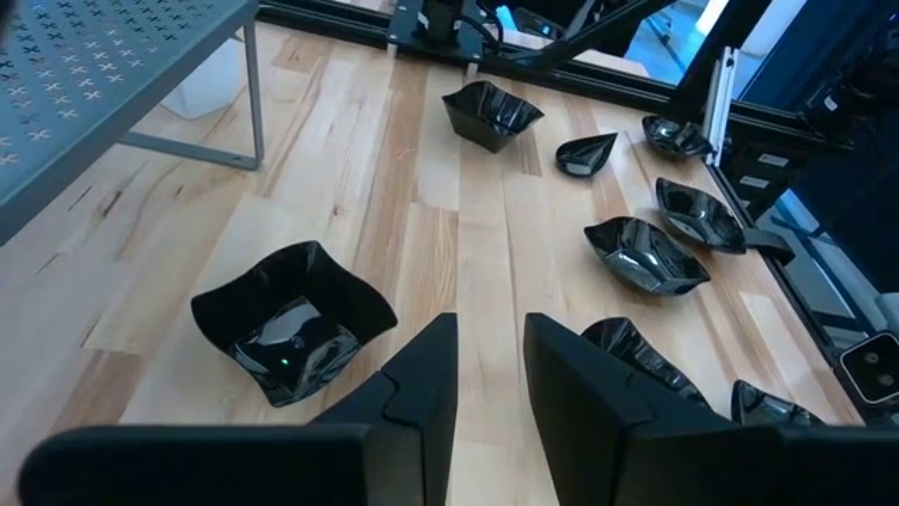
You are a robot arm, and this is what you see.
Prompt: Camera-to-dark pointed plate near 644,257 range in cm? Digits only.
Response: 37.6

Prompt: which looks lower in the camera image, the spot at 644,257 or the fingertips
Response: the fingertips

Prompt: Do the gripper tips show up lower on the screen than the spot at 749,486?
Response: no

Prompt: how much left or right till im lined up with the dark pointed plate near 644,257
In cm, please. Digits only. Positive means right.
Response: 14.8

